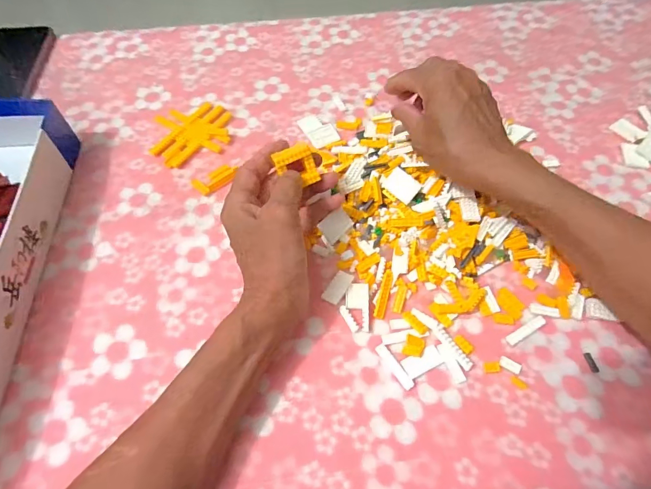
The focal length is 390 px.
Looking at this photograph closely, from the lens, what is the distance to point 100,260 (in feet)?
1.198

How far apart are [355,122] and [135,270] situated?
0.940 feet

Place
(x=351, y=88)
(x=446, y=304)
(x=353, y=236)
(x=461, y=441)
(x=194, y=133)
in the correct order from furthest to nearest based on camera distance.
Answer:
(x=351, y=88) > (x=194, y=133) > (x=353, y=236) > (x=446, y=304) > (x=461, y=441)

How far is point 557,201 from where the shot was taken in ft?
0.979

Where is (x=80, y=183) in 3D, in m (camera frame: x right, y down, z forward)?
(-0.261, -0.064, 0.413)

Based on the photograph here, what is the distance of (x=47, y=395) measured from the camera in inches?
11.86

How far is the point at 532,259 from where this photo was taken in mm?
363

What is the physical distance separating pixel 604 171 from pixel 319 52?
37.9cm

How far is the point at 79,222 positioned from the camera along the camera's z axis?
387mm

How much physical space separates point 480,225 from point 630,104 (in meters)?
0.295

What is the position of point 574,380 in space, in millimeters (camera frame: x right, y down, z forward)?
(199, 108, 310)

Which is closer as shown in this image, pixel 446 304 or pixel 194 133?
pixel 446 304

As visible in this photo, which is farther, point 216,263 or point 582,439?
point 216,263

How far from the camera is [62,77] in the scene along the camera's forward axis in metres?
0.502

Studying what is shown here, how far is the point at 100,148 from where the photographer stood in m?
0.437

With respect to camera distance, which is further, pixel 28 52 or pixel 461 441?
pixel 28 52

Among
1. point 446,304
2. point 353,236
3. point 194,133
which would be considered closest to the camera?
point 446,304

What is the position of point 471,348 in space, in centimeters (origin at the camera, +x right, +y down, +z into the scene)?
(12.0, 8.6, 31.9)

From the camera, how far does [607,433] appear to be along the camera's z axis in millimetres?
292

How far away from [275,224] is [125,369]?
173 millimetres

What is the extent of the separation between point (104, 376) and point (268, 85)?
14.84 inches

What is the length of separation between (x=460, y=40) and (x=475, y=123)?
0.305 meters

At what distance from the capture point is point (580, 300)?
0.341 m
